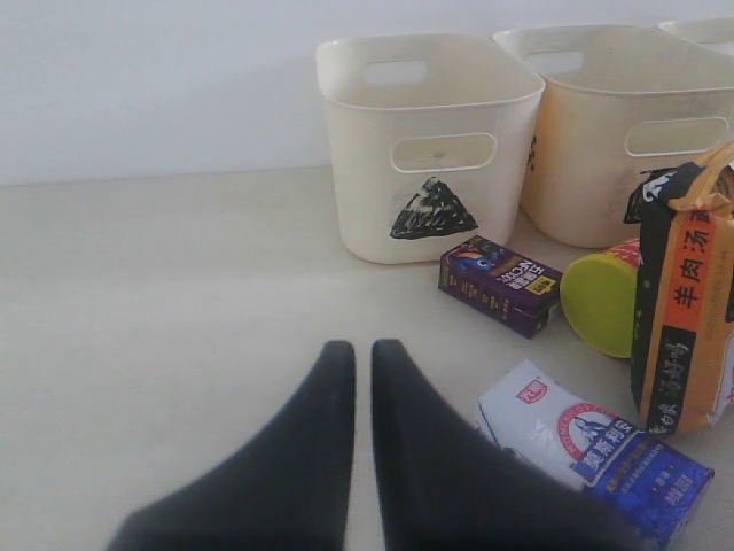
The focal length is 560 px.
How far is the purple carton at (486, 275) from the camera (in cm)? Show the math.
Real span ~ 9.2 cm
Edges: (444, 255), (557, 311)
Span in pixels = sqrt((557 - 444)**2 + (311 - 255)**2) = 126 px
Distance = focal length * real span / span in pixels = 560 * 9.2 / 126 = 40.9 cm
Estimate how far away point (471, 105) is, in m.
0.399
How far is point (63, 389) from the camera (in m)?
0.370
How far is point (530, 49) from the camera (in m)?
0.622
